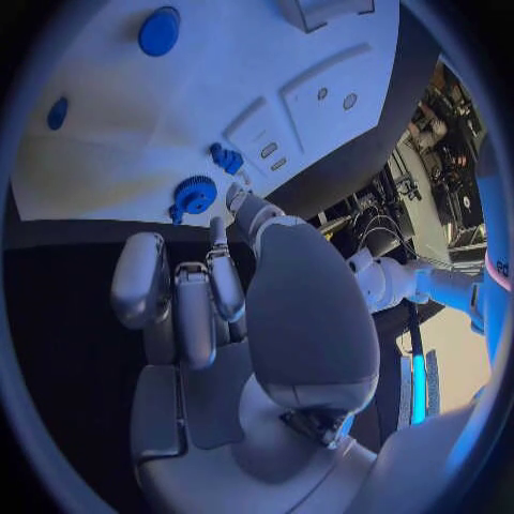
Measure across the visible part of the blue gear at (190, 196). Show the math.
Physical span ≈ 4.5 cm
Edges: (183, 182), (199, 213)
Apparent span = √((199 - 183)² + (213 - 182)²) = 35 px
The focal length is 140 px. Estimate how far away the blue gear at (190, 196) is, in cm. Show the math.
Distance = focal length · physical span / apparent span = 140 · 4.5 / 35 = 18.0 cm
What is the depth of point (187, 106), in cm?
9.0
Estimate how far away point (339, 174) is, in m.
0.321
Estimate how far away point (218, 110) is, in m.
0.106
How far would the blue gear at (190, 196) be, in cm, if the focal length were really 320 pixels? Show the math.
Distance = focal length · physical span / apparent span = 320 · 4.5 / 35 = 41.1 cm
